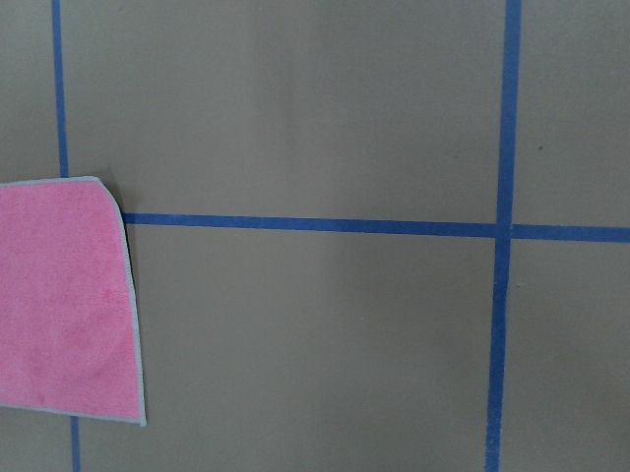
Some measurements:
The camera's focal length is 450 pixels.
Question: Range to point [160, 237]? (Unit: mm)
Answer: It's about 417 mm away.

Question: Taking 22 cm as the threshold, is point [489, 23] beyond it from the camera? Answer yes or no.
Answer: Yes

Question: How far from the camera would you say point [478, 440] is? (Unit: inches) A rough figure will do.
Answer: About 14 in.

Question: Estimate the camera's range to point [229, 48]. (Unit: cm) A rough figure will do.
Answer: Point [229, 48] sits about 38 cm away.

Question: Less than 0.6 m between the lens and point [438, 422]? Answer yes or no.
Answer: Yes

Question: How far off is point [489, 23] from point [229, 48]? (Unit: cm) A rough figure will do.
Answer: About 20 cm, straight-line.

